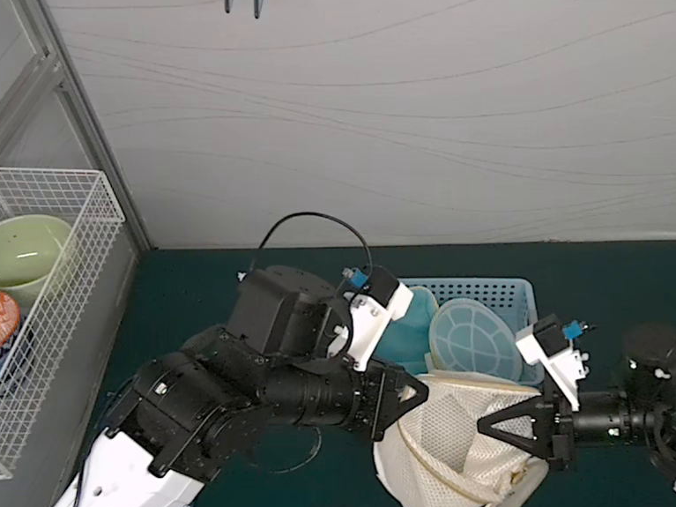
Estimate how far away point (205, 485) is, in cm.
45.4
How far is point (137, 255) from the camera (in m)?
1.236
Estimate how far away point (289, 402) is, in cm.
50.7
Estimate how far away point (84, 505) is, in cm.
40.8
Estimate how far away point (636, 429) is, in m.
0.634
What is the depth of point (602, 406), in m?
0.650
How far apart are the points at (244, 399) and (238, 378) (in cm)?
3.4
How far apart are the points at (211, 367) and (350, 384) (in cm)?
11.6
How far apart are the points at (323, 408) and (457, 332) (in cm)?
53.7
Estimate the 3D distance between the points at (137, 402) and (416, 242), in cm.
82.6
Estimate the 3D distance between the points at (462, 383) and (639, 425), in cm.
17.8
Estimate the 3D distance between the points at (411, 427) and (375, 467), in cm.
13.1
